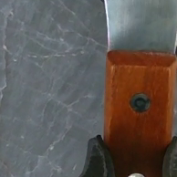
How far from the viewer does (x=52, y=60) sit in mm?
246

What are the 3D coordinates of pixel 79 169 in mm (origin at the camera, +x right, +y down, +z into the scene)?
(-5, 52, 257)

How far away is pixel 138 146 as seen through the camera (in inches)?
4.92

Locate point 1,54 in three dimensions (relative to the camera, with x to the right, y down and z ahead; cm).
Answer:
(-5.3, -2.1, 26.1)

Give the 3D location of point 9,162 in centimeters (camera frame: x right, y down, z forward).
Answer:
(-5.3, 5.1, 28.2)

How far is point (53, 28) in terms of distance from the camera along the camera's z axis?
23.9cm

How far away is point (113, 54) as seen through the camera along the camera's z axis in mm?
123

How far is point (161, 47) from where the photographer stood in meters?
0.12

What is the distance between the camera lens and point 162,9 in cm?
11.5

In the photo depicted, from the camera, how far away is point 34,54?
0.25 meters

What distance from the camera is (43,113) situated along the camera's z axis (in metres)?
0.26

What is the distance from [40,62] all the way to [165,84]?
5.58 inches

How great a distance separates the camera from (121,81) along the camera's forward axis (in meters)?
0.12
